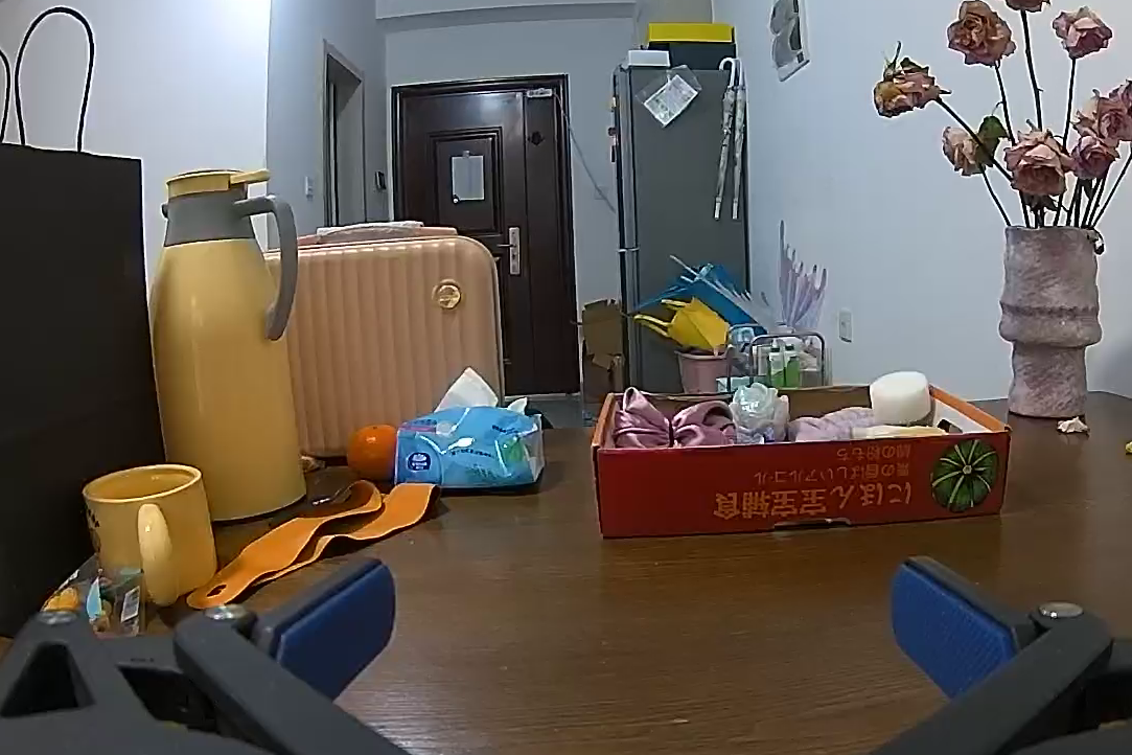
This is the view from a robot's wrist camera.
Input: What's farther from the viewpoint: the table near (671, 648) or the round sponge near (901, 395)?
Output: the round sponge
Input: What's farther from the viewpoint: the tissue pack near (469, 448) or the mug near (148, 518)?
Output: the tissue pack
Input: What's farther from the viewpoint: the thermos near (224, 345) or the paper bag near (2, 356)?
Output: the thermos
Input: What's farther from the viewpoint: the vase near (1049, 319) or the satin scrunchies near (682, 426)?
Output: the vase
